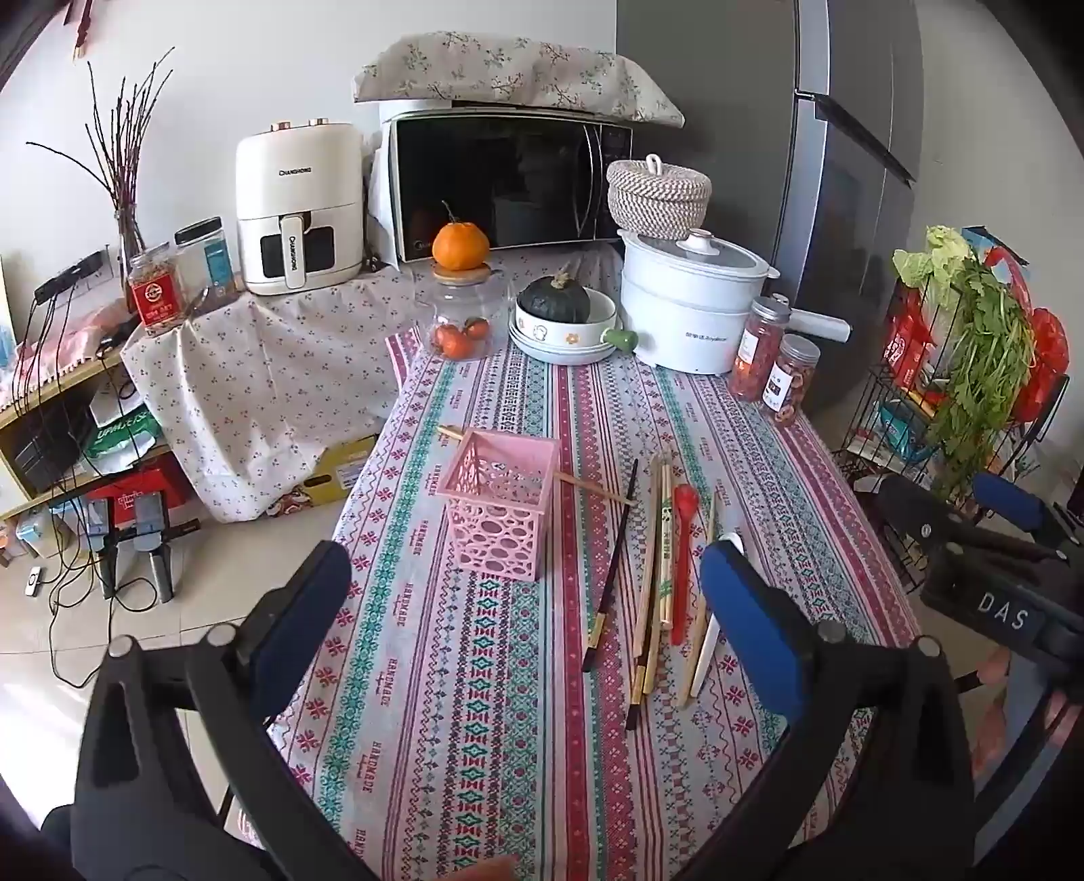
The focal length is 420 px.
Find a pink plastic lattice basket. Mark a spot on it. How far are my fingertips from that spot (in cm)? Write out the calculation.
Where the fingertips would meet: at (522, 535), depth ≈ 13.1 cm
Pink plastic lattice basket: at (500, 505), depth ≈ 27.6 cm
Forward = object depth - fingertip depth = 27.6 - 13.1 = 14.5 cm
Right of the fingertips ≈ -1.5 cm
Down from the fingertips ≈ 1.8 cm
Total distance = sqrt(forward^2 + right^2 + down^2) = sqrt(14.5^2 + (-1.5)^2 + 1.8^2) = 14.7 cm
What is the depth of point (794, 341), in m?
0.458
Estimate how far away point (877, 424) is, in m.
0.516
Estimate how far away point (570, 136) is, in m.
0.602
